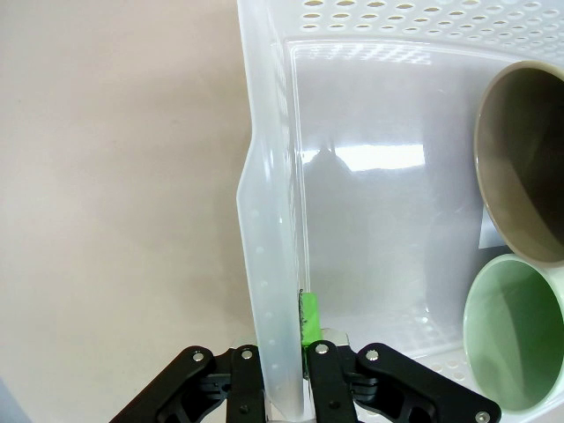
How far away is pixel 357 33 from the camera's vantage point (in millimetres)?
135

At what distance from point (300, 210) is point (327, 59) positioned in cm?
7.9

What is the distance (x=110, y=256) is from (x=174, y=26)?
0.130 m

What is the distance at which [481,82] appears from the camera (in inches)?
5.94

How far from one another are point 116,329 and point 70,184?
9.4 cm

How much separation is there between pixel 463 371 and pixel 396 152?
0.537 ft

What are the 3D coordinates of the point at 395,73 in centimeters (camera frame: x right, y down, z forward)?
(6.4, -7.6, 14.9)

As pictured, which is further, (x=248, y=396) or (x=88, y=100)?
(x=88, y=100)

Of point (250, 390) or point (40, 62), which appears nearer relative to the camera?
point (250, 390)

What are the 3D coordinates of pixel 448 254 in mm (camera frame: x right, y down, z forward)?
(107, 22, 177)

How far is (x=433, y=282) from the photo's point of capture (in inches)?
7.14

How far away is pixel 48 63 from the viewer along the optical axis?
0.441 feet

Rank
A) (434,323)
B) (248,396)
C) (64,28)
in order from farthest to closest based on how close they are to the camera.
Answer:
(434,323), (64,28), (248,396)

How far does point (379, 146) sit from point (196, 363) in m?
0.133

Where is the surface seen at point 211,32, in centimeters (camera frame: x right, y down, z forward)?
(-3.2, -9.4, 14.0)

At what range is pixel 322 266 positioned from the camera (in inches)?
6.85

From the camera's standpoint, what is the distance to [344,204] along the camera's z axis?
0.165 meters

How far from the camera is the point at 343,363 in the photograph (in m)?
0.094

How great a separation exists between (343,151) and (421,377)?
0.114m

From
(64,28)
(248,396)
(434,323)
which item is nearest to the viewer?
(248,396)

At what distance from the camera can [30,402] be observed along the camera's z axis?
0.190m

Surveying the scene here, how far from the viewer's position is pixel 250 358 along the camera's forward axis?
9.7 centimetres
